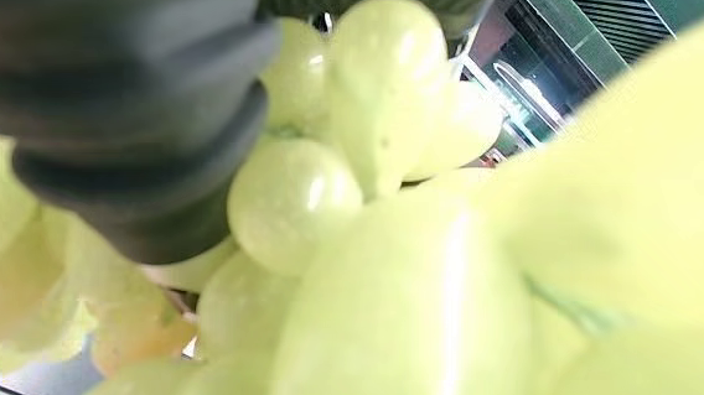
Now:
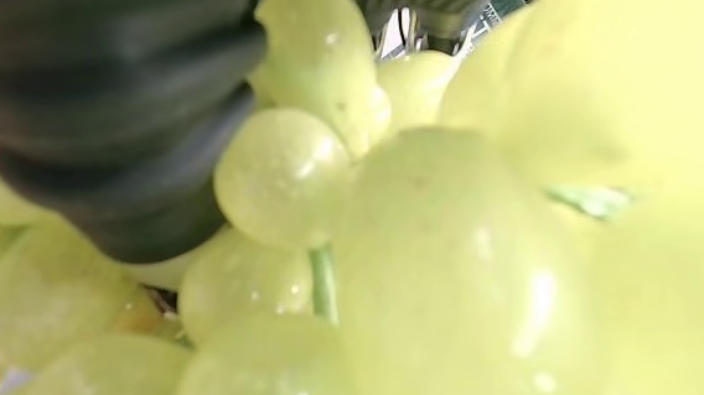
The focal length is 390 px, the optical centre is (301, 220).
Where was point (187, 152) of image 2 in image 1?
moved
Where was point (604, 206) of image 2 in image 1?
moved
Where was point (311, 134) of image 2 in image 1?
moved
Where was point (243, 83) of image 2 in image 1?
on the gripper
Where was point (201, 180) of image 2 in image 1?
moved
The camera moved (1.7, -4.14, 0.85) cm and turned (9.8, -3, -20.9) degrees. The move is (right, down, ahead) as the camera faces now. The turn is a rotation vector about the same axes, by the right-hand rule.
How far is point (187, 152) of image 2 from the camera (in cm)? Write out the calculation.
Same point in image 1: it moved, so can't triangulate
Estimated depth ≈ 7.3 cm
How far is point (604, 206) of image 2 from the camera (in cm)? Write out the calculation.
Same point in image 1: it moved, so can't triangulate
Estimated depth ≈ 7.2 cm
